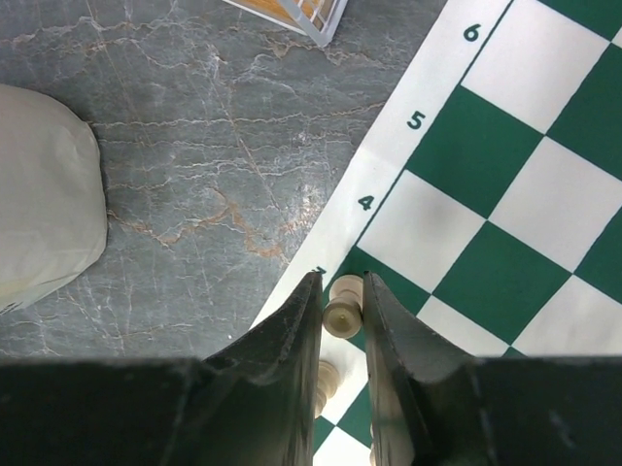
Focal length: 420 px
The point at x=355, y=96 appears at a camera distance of 16.4 centimeters.
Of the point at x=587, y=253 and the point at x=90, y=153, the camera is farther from the point at x=90, y=153.
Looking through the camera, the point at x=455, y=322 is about 16.3 centimeters away.
